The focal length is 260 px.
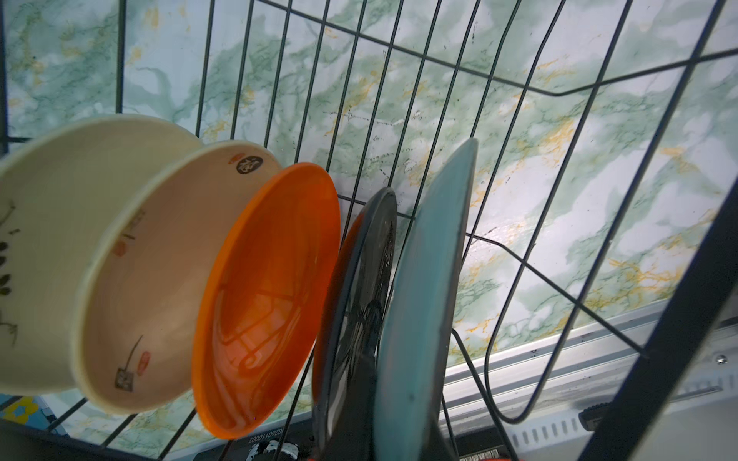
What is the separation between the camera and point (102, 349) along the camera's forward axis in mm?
111

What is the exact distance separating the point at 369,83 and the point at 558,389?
34.9 centimetres

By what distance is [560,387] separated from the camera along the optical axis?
278mm

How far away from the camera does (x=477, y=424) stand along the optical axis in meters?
0.288

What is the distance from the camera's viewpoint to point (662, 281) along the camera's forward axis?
0.826ft

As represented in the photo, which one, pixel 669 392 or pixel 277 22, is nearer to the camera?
pixel 669 392

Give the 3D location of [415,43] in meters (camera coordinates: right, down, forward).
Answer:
(0.024, -0.130, 0.211)

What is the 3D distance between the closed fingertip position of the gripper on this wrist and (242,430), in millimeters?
90

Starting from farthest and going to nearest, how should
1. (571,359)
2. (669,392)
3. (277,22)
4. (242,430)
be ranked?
1. (571,359)
2. (277,22)
3. (242,430)
4. (669,392)

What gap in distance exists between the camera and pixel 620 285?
0.253m

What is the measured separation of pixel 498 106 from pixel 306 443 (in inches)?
14.13

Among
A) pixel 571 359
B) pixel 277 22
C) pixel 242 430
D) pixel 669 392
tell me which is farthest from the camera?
pixel 571 359

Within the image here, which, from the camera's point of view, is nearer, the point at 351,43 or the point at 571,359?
the point at 351,43

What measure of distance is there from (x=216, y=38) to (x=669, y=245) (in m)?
0.442

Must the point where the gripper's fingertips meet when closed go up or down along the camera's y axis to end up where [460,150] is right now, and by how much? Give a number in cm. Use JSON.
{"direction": "up", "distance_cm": 7.1}

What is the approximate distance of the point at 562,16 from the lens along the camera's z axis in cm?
20.6

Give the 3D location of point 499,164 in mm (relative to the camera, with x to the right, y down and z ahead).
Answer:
(101, -41, 230)

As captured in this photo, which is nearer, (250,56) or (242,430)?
(242,430)

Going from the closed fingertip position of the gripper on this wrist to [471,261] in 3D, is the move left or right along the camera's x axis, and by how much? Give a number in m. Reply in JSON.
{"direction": "right", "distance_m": 0.084}

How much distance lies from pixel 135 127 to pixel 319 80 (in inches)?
5.01

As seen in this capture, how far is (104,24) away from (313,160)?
198 mm

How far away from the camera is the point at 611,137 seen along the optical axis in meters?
0.225

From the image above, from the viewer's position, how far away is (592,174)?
23.1cm

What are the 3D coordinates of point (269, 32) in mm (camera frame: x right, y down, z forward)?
(-96, -139, 211)

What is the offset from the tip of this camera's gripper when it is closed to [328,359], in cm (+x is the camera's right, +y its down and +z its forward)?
(-2.2, 0.3, 0.8)

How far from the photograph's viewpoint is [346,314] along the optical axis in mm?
110

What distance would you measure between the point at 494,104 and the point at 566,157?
77 millimetres
